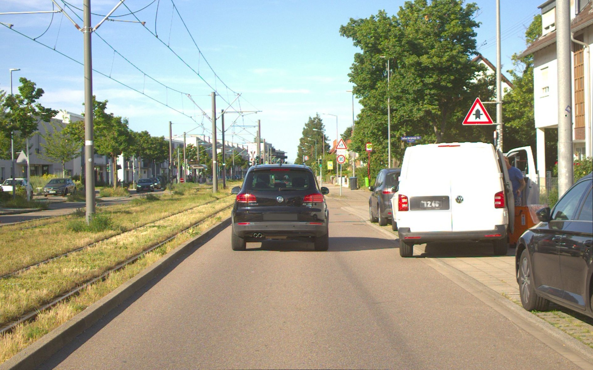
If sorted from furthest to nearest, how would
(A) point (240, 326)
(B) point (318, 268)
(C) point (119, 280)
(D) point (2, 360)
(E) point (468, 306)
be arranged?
(B) point (318, 268)
(C) point (119, 280)
(E) point (468, 306)
(A) point (240, 326)
(D) point (2, 360)

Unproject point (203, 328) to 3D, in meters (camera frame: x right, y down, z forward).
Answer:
(-0.88, 1.41, 10.18)

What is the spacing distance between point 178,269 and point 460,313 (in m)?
6.09

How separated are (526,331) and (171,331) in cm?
333

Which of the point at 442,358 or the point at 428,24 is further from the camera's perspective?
the point at 428,24

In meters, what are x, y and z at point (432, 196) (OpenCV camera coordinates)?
(2.29, 0.25, 17.59)

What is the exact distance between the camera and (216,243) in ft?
71.8

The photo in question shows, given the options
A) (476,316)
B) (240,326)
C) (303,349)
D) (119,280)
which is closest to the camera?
(303,349)

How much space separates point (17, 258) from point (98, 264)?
2.15m

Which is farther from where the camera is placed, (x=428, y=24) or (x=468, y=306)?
(x=428, y=24)

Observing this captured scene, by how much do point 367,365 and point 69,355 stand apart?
8.11 ft

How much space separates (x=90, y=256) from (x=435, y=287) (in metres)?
7.47

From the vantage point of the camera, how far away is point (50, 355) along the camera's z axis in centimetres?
836

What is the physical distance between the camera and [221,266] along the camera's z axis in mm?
16672

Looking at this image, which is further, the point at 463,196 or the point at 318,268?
the point at 463,196

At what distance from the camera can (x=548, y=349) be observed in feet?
29.0

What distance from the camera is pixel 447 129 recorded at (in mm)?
68199

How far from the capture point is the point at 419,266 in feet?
54.9

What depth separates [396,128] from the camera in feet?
226

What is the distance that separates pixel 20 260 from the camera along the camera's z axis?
1759 centimetres

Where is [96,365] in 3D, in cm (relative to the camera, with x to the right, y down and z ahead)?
(-153, 142, 821)

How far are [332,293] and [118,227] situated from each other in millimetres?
15879

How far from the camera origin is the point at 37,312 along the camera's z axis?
11908 mm
